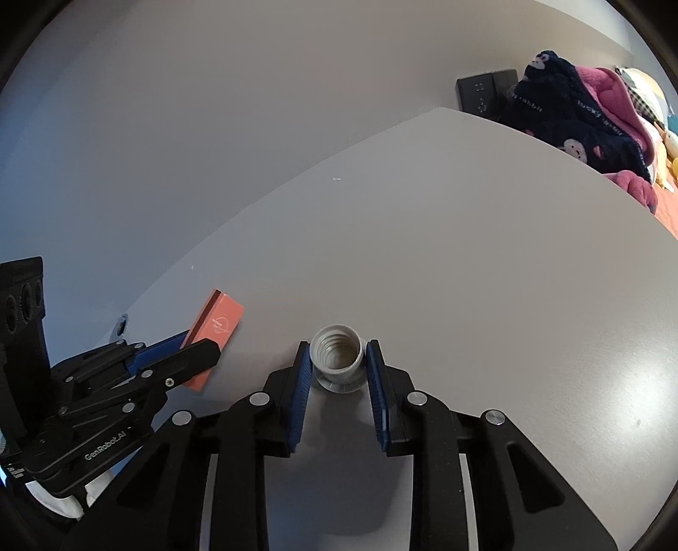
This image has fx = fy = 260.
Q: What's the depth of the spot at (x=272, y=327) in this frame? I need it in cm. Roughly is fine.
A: approx. 18 cm
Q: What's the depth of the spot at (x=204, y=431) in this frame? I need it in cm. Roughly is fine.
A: approx. 7 cm
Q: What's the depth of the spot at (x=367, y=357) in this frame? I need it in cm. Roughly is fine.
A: approx. 11 cm
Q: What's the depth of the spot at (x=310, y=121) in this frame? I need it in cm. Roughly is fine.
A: approx. 26 cm
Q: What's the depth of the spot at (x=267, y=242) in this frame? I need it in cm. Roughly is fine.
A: approx. 24 cm
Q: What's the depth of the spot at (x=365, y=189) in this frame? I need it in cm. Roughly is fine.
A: approx. 23 cm
